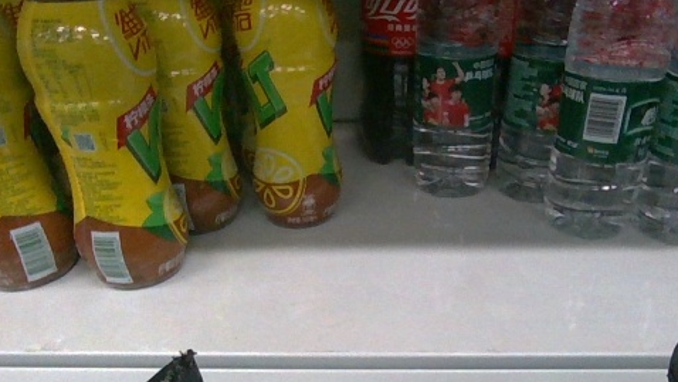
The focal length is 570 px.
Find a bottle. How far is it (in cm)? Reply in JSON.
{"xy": [624, 16], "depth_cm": 34.8}
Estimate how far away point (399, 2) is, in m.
0.46
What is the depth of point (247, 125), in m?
0.41
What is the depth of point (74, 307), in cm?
34.7
